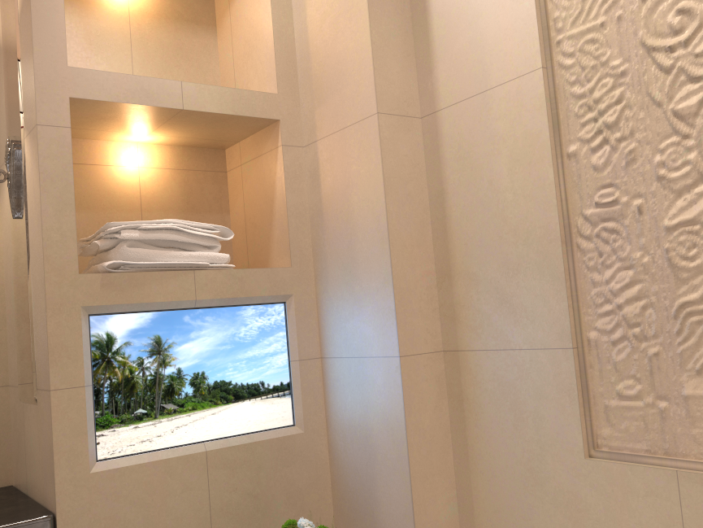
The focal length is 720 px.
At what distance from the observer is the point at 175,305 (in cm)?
192

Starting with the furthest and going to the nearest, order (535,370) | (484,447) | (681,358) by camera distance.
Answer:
(484,447)
(535,370)
(681,358)

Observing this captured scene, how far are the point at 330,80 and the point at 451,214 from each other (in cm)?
54

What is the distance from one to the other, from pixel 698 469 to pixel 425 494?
69cm

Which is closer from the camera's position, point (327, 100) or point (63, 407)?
point (63, 407)

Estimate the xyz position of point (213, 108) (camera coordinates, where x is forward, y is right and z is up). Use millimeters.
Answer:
(2034, -389, 438)

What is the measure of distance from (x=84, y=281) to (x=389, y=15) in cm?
106

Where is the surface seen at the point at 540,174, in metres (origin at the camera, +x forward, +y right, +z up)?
(1.65, 0.44, 0.21)

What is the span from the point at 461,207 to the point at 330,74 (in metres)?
0.57

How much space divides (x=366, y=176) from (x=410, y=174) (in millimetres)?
118

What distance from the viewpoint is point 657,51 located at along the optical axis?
144 cm

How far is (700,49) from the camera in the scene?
4.47 feet

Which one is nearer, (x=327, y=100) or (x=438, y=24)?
(x=438, y=24)

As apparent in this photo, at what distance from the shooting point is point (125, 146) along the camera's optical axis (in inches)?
89.0

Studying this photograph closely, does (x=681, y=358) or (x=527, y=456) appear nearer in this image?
(x=681, y=358)

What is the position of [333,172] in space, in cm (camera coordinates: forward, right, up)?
(207, -5, 26)

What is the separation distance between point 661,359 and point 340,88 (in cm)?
111

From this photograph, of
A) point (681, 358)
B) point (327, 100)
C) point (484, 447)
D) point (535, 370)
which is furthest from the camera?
point (327, 100)

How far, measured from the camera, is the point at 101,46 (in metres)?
2.25

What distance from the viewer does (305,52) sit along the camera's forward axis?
2.17m

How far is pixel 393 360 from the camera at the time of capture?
1.87m

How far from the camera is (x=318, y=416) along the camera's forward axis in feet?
6.96

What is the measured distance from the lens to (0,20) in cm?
209
